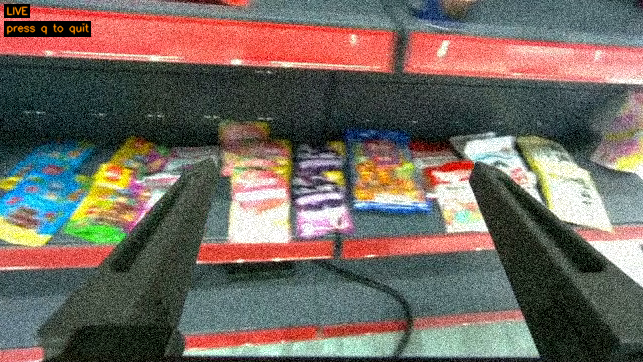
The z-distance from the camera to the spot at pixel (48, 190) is 63 cm.
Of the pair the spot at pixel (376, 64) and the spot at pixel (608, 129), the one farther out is the spot at pixel (608, 129).
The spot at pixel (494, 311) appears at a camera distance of 103 cm.
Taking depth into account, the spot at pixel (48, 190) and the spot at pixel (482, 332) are 122 cm apart.
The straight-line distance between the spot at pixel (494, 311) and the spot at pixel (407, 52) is 97 cm.
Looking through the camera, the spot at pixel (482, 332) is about 107 cm away.
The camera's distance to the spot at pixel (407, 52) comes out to 35 cm.
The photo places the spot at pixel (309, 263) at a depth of 104 cm.
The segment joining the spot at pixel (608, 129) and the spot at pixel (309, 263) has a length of 90 cm.
